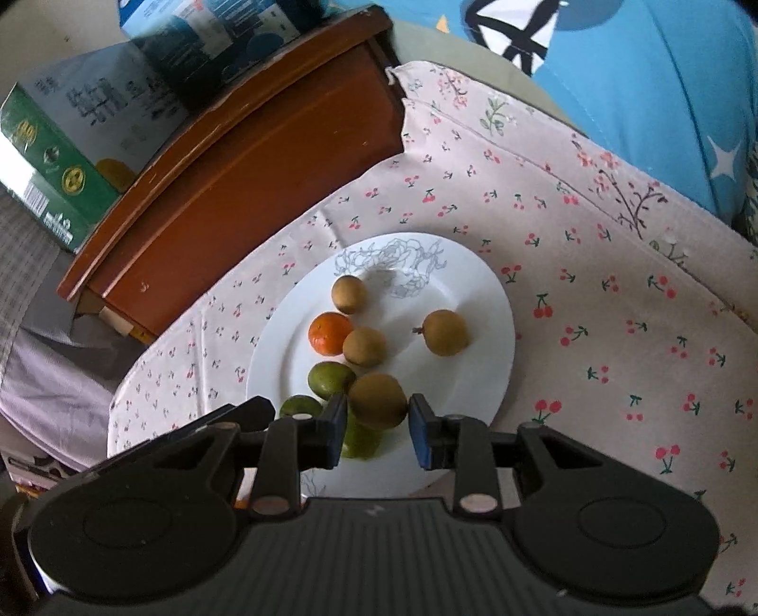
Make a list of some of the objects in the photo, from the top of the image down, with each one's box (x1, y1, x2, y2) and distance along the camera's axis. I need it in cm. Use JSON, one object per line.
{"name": "white plate", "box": [246, 233, 515, 498], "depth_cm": 25.9}
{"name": "orange round fruit", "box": [308, 312, 353, 356], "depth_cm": 23.8}
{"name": "green round fruit", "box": [308, 361, 356, 400], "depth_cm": 21.6}
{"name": "green round fruit", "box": [342, 411, 383, 460], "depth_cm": 18.6}

